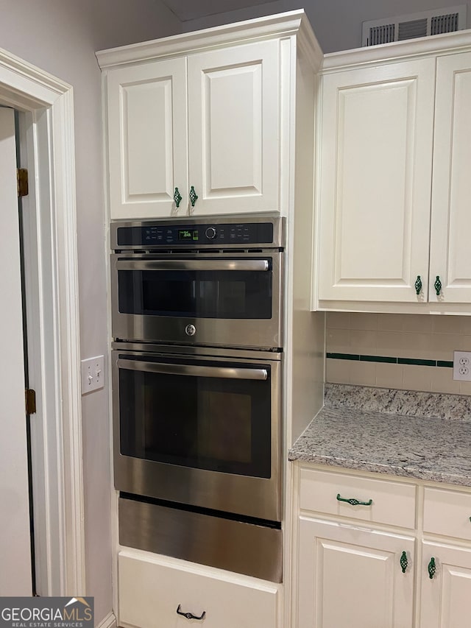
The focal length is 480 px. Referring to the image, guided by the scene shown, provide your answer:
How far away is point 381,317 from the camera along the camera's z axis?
2105 millimetres

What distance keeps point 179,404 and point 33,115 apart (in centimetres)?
112

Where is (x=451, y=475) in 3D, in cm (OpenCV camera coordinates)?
(66, 49, 148)

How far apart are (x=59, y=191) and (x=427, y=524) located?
5.34ft

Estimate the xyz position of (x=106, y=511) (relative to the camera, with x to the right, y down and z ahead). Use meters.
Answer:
(-0.52, 0.80, 1.95)

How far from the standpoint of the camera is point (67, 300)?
168cm

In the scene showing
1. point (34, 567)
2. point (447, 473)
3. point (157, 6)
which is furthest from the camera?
point (157, 6)

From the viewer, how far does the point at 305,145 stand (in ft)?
5.65

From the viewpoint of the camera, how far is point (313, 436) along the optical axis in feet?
5.90

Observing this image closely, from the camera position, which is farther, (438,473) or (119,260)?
(119,260)

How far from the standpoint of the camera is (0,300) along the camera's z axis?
1.58 m

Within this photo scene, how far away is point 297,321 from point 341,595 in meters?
0.95

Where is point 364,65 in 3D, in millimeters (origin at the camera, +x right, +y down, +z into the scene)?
(470, -903, 1751)

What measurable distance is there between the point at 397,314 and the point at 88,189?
1362mm

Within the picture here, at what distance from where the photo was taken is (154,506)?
6.18ft

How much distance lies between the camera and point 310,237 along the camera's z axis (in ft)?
6.03

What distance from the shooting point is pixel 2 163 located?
1.57m

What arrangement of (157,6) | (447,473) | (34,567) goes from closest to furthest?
1. (447,473)
2. (34,567)
3. (157,6)

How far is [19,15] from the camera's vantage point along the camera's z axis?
4.81 ft

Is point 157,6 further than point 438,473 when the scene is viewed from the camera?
Yes

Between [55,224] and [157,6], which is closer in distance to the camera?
[55,224]

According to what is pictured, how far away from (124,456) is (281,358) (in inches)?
30.7

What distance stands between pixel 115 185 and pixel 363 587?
1676 mm
